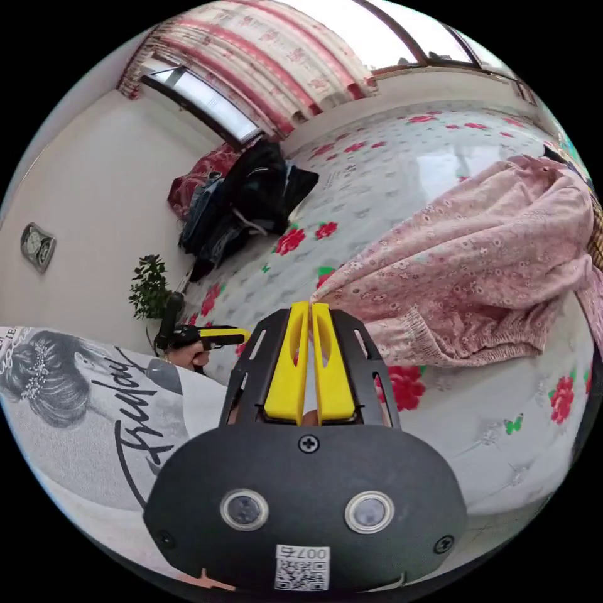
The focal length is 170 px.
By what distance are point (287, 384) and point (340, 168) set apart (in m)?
1.044

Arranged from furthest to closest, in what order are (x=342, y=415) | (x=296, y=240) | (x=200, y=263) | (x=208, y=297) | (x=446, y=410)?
(x=200, y=263)
(x=208, y=297)
(x=296, y=240)
(x=446, y=410)
(x=342, y=415)

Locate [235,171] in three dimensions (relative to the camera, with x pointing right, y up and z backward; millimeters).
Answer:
(-282, 580, -593)

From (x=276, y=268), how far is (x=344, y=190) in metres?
0.436

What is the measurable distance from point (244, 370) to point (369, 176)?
809mm

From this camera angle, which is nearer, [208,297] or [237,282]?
[237,282]

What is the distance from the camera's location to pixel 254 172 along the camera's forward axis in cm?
55.0

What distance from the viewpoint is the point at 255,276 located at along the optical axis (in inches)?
28.03

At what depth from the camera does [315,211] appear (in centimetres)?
67.3

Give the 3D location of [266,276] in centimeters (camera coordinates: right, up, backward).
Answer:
(-13.4, 11.8, -65.8)

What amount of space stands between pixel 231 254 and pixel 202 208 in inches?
13.79

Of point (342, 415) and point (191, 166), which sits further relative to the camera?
point (191, 166)

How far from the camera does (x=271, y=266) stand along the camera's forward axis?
2.196 feet

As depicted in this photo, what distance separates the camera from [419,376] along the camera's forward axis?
9.31 inches

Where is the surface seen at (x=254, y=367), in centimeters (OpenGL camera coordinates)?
(-2.1, -2.7, -7.5)

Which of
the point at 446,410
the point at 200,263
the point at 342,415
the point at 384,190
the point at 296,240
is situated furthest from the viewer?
the point at 200,263

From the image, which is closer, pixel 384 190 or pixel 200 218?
pixel 384 190

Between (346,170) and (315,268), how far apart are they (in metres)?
0.620

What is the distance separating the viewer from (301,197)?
72.4 centimetres

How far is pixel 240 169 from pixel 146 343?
5.113 feet

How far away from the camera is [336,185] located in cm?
68.0

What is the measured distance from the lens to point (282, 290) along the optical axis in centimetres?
55.8

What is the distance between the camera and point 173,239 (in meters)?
1.353
